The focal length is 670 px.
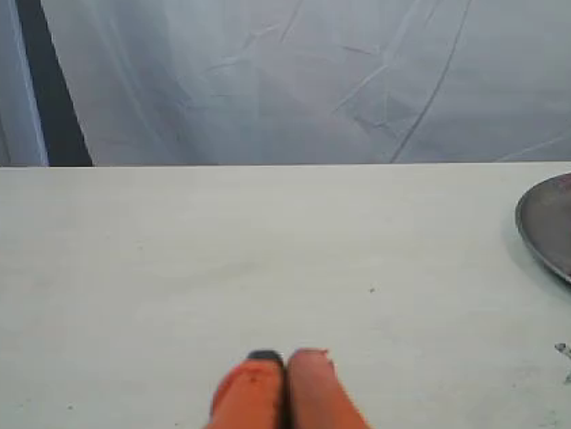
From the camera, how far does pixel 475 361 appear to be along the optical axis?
420 mm

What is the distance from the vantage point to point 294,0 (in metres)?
0.768

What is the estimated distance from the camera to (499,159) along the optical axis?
2.784ft

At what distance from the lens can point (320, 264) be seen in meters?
0.527

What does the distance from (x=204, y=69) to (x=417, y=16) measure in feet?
0.845

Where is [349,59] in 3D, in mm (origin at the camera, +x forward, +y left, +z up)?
(798, -76, 185)

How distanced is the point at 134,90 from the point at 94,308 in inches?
16.68

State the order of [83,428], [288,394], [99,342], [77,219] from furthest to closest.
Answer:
[77,219], [99,342], [83,428], [288,394]

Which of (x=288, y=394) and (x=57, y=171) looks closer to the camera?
(x=288, y=394)

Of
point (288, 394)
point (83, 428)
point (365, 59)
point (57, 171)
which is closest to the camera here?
point (288, 394)

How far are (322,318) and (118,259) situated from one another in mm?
180

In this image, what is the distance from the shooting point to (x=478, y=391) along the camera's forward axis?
1.296 ft

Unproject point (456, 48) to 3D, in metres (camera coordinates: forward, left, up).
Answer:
(0.788, -0.200, 0.195)

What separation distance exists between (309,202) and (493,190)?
0.177 metres

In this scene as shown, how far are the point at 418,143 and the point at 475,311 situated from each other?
1.351 ft

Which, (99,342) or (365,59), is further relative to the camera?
(365,59)

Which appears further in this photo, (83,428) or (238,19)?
(238,19)

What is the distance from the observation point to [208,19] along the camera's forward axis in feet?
2.562

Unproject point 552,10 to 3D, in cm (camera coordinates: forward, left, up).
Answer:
(76.2, -30.1, 23.0)

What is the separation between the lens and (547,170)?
0.684 metres

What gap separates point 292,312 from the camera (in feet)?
1.538

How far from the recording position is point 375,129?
837mm

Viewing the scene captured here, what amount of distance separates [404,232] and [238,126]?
340mm
